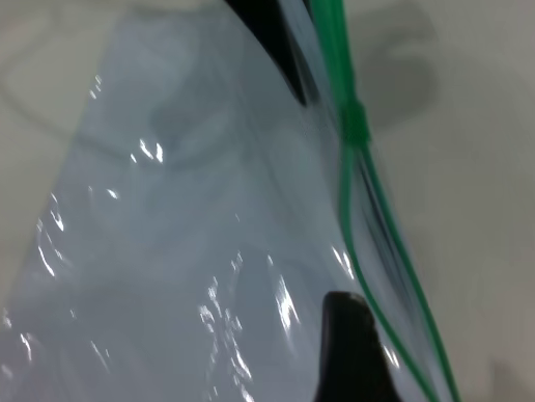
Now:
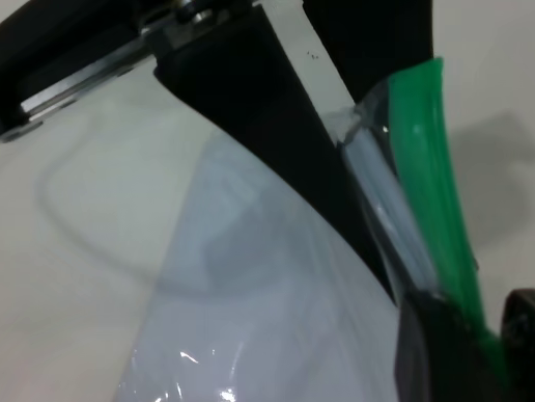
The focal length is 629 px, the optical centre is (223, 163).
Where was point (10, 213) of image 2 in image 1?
out of view
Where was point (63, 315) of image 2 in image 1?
[31, 246]
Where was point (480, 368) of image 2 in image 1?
on the gripper
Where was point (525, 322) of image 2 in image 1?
on the gripper
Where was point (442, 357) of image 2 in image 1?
on the gripper
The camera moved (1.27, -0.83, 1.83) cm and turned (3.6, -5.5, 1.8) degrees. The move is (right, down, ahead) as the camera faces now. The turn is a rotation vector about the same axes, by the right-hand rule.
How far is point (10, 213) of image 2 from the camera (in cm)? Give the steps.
Same point in image 1: out of view, so can't triangulate
Depth ≈ 33.4 cm
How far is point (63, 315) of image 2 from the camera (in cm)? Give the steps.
Same point in image 1: (31, 246)
Lens distortion: small
With the camera's turn undone = (31, 246) rotated by (-3.6, 5.5, -1.8) degrees = (97, 289)
Disparity in x = 97 - 63 = 34 px
Pixels from centre = 97 - 223 = -126 px
Depth = (focal length * move right - pixels from centre * move ahead) / disparity = (629 * 1.27 - (-126) * 1.83) / 34 = (798.83 - (-230.58)) / 34 = 1029.41 / 34 = 30.3 cm
